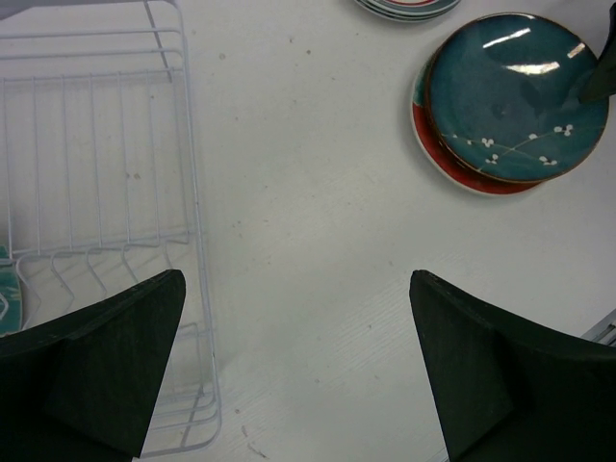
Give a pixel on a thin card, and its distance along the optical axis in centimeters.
Not in view
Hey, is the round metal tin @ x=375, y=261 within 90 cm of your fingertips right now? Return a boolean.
Not in frame
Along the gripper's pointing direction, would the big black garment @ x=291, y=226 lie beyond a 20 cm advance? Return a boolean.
Not in this picture
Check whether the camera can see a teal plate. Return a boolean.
True
